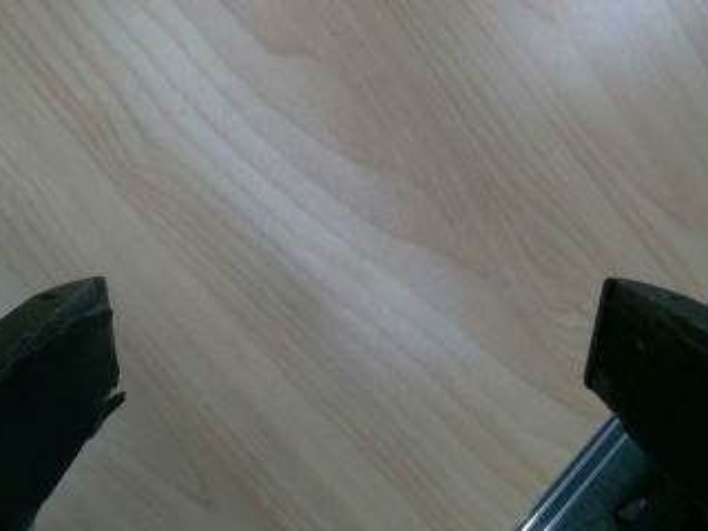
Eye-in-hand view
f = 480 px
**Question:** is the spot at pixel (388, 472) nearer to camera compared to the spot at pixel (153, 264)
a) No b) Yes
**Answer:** a)

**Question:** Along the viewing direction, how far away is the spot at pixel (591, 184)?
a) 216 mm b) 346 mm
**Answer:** a)

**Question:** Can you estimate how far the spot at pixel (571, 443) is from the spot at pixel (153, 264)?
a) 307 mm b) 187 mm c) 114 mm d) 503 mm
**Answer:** b)

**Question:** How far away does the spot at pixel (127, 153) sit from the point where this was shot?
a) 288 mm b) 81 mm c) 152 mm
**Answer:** c)

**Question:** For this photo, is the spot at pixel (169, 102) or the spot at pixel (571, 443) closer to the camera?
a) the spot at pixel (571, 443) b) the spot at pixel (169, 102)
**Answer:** b)

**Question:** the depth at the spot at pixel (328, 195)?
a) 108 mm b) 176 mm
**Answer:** b)

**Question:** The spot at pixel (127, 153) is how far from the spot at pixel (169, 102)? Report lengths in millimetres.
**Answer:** 22 mm

